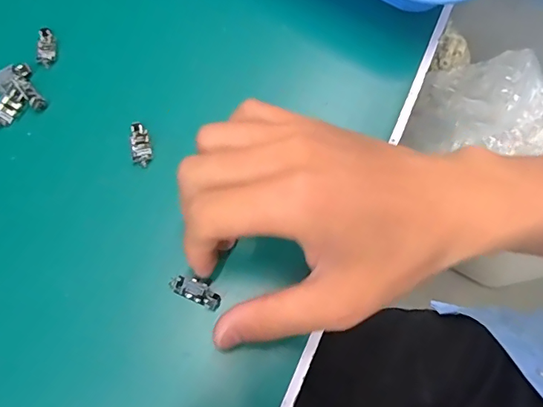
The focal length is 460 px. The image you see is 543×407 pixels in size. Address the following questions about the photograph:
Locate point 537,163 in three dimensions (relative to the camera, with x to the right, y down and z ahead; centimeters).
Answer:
(13.6, -2.1, 23.7)

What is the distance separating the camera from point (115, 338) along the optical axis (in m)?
0.358

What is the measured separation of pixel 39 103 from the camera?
0.879ft

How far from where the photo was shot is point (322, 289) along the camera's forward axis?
0.199 metres

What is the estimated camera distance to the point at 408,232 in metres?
0.198

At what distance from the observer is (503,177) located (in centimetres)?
21.7

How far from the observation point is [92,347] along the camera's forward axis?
0.344m

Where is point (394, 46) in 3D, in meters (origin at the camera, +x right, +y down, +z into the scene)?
(0.083, -0.107, 0.315)

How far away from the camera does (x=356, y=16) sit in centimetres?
31.4

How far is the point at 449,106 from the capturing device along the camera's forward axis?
0.838 metres

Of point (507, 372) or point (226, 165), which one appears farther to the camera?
point (507, 372)

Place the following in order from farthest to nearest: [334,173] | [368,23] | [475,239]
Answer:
[368,23]
[475,239]
[334,173]

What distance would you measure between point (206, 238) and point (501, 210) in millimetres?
133

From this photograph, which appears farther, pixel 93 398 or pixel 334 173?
pixel 93 398

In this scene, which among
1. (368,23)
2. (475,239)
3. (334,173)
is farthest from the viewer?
(368,23)

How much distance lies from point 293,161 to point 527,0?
0.874 m

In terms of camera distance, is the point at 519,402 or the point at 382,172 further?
the point at 519,402

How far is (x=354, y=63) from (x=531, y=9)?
0.722 meters

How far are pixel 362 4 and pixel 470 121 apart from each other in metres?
0.481

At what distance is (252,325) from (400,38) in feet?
0.715

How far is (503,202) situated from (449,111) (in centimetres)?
67.8

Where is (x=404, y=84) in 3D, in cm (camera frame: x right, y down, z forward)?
(9.3, -8.4, 32.5)

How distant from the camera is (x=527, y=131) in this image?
765mm
